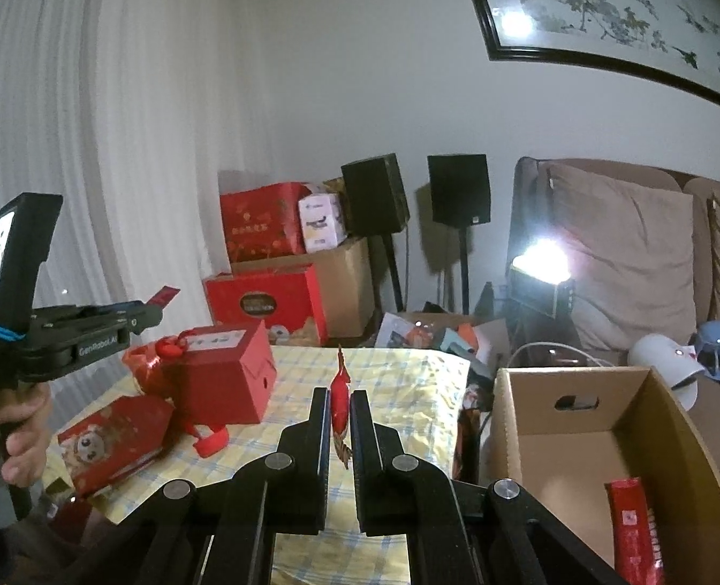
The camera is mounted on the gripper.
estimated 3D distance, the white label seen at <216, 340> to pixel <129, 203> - 44 cm
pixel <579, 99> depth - 83 cm
